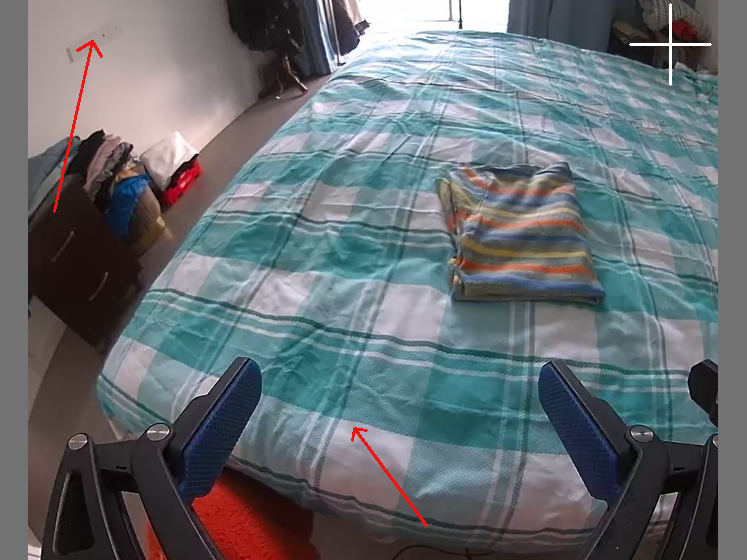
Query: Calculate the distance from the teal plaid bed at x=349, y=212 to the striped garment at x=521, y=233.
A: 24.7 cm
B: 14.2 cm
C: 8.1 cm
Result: A
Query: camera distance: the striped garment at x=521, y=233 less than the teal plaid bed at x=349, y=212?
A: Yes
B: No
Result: A
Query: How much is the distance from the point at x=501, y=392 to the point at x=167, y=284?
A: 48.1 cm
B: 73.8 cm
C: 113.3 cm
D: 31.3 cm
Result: A
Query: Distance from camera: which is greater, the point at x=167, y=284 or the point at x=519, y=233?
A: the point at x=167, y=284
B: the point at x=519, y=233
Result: A
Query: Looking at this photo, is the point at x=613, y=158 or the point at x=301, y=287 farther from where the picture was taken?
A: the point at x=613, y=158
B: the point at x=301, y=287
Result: A
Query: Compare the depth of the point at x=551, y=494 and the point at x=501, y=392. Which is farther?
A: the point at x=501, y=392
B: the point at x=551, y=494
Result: A
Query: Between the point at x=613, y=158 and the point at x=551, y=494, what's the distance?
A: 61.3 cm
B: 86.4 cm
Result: A
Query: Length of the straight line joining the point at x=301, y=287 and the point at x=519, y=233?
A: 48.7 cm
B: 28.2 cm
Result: B
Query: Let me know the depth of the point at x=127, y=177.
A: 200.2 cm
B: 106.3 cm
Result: B
